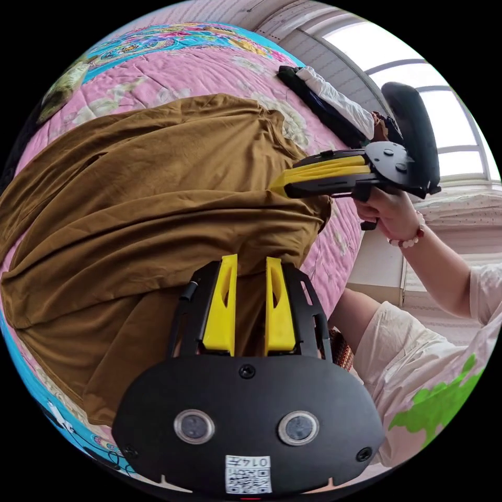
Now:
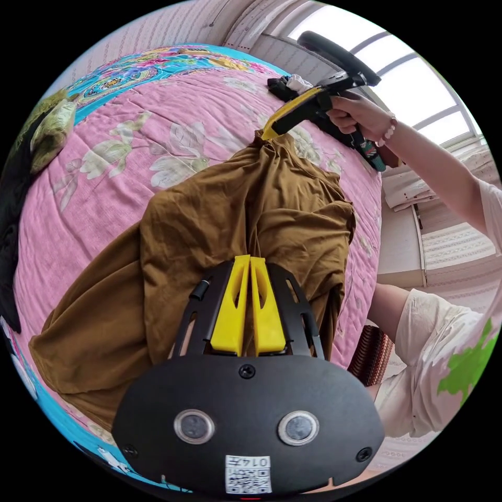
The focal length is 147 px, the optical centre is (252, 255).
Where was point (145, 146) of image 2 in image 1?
[130, 105]
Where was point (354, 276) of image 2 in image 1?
[318, 268]
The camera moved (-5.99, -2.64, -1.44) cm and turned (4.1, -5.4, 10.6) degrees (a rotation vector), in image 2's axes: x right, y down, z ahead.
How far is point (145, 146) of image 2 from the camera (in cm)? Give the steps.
Match in image 1: (130, 105)
Lens distortion: too large to triangulate
Depth ≈ 14.5 cm
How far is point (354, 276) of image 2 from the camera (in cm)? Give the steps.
Match in image 1: (318, 268)
Lens distortion: too large to triangulate
Depth ≈ 26.9 cm
